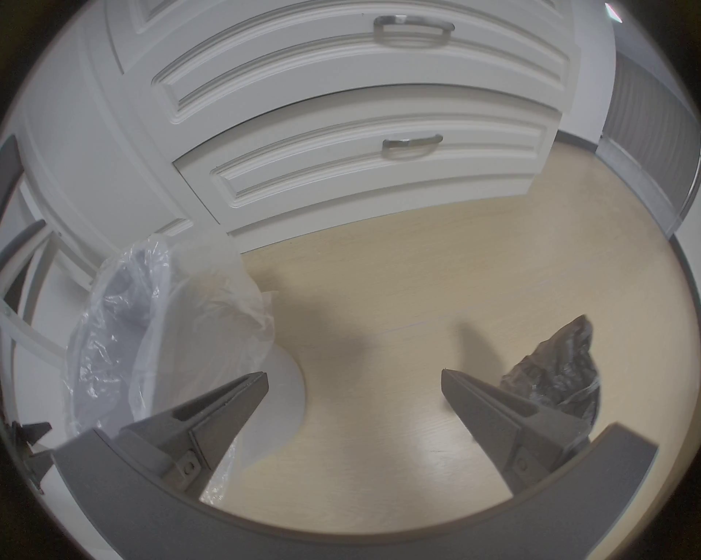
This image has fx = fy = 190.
Is the surface at (421, 125) less than 50 centimeters from the camera?
1. Yes
2. No
1
the depth at the surface at (437, 197)?
1. 71.0 centimeters
2. 39.0 centimeters
2
Find the distance between the surface at (457, 424) and the camera.
1. 19.9 centimeters
2. 36.2 centimeters
1
